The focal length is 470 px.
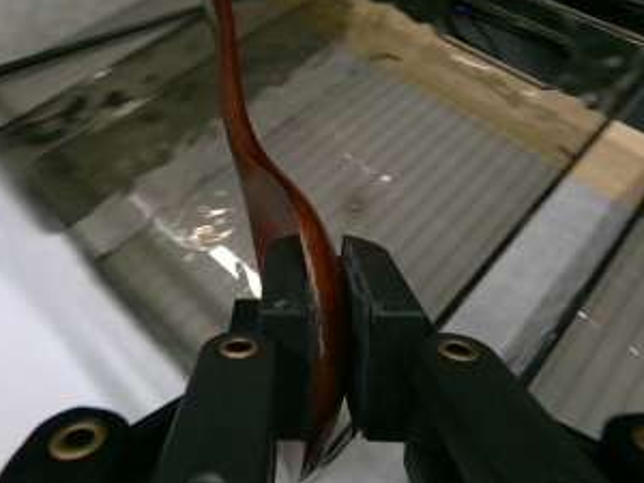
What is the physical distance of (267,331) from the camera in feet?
0.24

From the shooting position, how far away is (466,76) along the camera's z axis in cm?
31.0

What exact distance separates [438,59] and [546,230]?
13.3 centimetres

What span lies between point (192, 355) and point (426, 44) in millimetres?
249

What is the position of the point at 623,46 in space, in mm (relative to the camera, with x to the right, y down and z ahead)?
(151, -99, 250)

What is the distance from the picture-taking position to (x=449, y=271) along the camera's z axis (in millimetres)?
248

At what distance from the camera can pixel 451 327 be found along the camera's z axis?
0.23m

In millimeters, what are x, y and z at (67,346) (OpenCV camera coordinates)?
(-121, 50, 210)

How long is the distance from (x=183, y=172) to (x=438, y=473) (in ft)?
0.77

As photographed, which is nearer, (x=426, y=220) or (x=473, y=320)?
(x=473, y=320)

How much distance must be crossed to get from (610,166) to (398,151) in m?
0.12

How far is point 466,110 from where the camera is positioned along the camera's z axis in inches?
12.39

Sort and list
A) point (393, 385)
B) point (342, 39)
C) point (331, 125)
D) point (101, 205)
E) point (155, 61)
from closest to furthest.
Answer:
point (393, 385)
point (155, 61)
point (101, 205)
point (331, 125)
point (342, 39)

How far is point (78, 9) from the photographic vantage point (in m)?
0.33

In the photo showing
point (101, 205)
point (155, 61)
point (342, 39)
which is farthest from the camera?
point (342, 39)

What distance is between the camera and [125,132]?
0.23 m

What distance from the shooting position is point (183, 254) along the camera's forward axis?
0.24 meters

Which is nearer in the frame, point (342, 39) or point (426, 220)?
point (426, 220)

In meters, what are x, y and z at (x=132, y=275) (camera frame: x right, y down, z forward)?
(-0.098, 0.018, 0.231)

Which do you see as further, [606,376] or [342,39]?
[342,39]

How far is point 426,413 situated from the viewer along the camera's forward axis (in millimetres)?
70

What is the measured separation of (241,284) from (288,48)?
0.16 metres

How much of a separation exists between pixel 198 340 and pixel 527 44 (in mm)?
247
